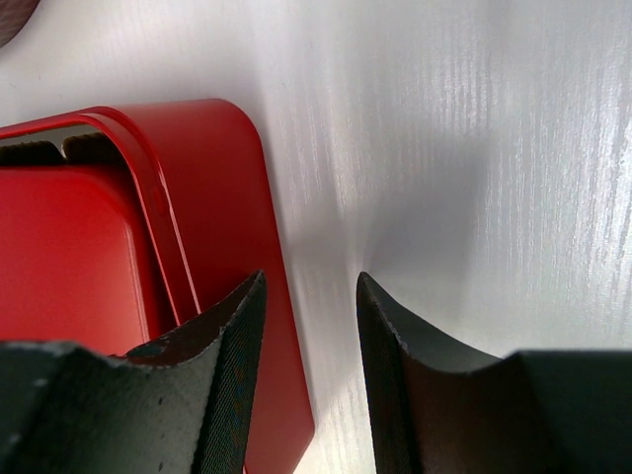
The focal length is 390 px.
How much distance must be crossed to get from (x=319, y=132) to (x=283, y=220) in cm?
4.0

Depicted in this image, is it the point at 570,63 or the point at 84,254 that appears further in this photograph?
the point at 84,254

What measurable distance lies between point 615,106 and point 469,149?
3.8 cm

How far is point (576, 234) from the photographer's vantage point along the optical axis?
0.117 meters

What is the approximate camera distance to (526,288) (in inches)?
5.06

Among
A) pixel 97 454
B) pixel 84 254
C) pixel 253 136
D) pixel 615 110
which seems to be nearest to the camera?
pixel 97 454

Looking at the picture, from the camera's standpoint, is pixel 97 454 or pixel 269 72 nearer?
pixel 97 454

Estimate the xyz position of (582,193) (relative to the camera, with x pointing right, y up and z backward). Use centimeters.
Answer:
(7.8, 1.3, -11.3)

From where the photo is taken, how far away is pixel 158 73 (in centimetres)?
16.6

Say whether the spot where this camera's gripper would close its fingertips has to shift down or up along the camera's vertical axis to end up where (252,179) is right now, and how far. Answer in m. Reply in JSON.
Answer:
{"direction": "up", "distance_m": 0.040}

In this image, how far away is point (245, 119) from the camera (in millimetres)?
150

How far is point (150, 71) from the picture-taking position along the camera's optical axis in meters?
0.167

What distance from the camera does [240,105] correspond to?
15.3cm

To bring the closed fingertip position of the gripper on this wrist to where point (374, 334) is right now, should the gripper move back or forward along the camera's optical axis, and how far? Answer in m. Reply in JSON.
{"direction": "back", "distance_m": 0.050}

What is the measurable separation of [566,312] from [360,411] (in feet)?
0.324

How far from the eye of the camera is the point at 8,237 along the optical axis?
0.144 m

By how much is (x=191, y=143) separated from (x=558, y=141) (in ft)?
0.361

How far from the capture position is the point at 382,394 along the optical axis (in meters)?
0.086

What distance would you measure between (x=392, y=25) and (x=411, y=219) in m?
0.063

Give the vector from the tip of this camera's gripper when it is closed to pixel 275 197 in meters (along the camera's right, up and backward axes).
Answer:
(-0.015, 0.034, -0.011)

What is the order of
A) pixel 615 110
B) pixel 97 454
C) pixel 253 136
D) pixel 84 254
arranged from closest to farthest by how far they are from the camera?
pixel 97 454 → pixel 615 110 → pixel 84 254 → pixel 253 136

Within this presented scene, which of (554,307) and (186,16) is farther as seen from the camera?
(186,16)

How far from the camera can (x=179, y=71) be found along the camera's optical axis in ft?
0.526

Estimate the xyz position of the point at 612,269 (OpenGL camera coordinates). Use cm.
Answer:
(8.9, -1.0, -11.6)

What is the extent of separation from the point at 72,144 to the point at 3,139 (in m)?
0.034

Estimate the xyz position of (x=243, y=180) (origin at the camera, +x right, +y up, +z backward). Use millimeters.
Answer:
(-27, 21, -142)

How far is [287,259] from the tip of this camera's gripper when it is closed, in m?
0.022
